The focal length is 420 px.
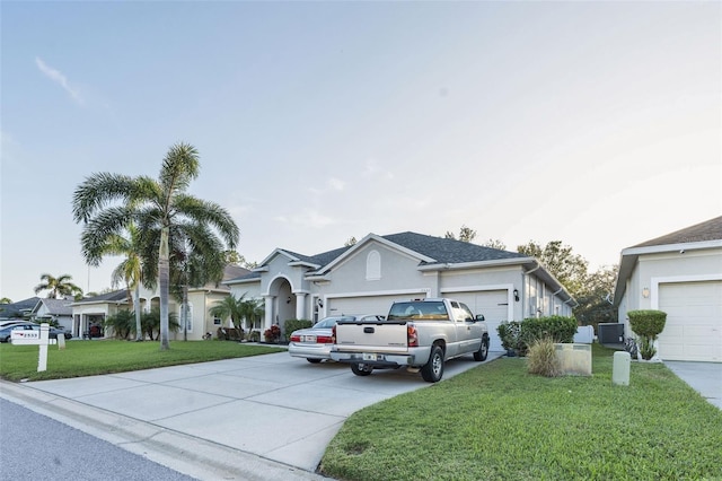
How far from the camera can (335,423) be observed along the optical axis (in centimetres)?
608

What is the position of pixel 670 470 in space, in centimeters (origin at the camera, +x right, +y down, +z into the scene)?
(282, 209, 378)

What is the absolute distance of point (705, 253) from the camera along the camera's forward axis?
40.2 ft

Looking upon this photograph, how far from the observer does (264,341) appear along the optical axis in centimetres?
2292

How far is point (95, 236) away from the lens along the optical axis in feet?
55.9

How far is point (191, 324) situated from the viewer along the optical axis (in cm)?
3008

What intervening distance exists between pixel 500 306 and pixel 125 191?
51.7 feet

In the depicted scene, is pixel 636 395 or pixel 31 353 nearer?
pixel 636 395

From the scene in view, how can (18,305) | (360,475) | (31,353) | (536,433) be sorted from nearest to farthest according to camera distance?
(360,475) → (536,433) → (31,353) → (18,305)

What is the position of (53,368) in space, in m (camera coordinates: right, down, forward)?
(-8.83, 3.68, 11.93)

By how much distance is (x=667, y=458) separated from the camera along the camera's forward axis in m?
4.06

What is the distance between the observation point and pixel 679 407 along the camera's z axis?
20.1ft

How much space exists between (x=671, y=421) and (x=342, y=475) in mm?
4296

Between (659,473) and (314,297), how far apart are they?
1868 centimetres

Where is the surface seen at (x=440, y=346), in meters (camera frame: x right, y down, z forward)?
(1.86, 2.46, 9.70)

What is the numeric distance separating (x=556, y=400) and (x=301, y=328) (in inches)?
593

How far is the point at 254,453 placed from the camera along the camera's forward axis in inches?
193

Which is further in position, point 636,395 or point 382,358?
point 382,358

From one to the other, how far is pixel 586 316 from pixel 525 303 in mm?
34857

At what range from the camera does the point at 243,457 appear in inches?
189

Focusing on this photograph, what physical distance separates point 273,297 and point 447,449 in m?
20.0

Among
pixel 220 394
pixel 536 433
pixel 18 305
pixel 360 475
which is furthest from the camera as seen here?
pixel 18 305

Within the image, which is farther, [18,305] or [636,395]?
[18,305]
